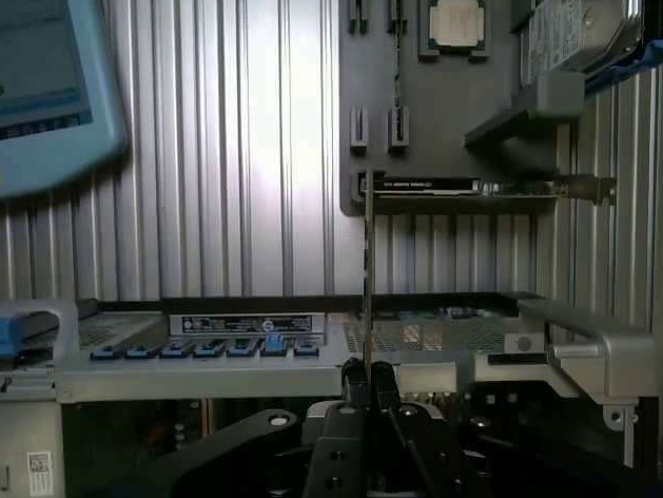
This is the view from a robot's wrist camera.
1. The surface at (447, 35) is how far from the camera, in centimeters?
Around 37.0 cm.
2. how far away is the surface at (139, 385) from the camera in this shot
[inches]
The surface at (139, 385) sits about 8.9 in away.
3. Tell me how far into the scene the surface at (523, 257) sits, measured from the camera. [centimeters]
About 40.3 cm from the camera.
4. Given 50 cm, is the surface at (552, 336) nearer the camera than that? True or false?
true
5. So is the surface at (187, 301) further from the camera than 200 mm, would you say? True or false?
true
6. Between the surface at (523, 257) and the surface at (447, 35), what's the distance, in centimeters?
Roughly 21.9 cm in a straight line.
